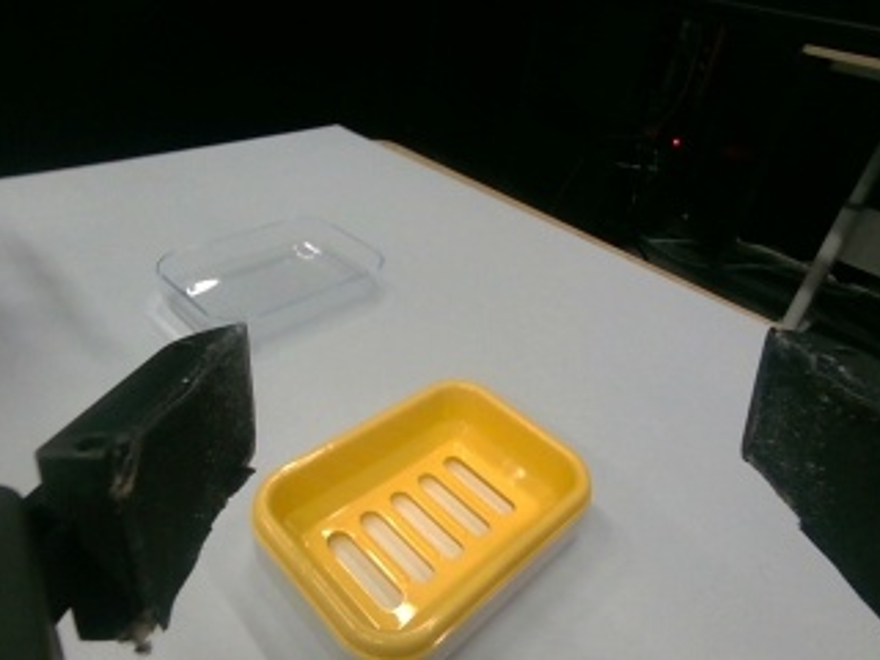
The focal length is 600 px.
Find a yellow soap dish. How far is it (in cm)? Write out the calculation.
Pixel: (408, 518)
Edge pixels: (362, 426), (498, 602)
Span in pixels = sqrt((498 - 362)^2 + (602 - 426)^2) = 222 px
Physical span: about 9.4 cm
Depth = focal length * physical span / span in pixels = 600 * 9.4 / 222 = 25.4 cm
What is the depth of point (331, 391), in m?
0.34
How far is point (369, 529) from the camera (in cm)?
25.6
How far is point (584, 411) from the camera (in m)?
0.35
